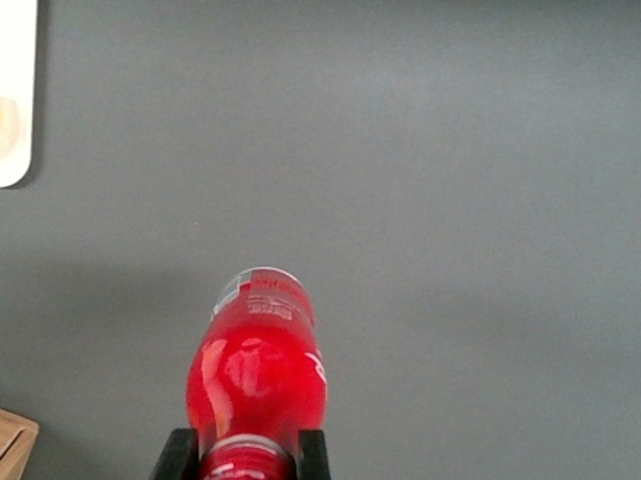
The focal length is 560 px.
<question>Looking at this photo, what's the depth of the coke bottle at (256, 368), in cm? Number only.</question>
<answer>18.0</answer>
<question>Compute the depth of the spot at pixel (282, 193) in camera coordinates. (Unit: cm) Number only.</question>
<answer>58.2</answer>
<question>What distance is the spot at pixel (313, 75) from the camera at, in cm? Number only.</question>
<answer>56.1</answer>
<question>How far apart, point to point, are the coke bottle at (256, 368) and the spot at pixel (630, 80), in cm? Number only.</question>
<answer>57.6</answer>
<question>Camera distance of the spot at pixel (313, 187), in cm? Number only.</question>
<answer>58.5</answer>
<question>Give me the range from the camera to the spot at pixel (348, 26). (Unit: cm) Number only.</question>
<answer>55.5</answer>
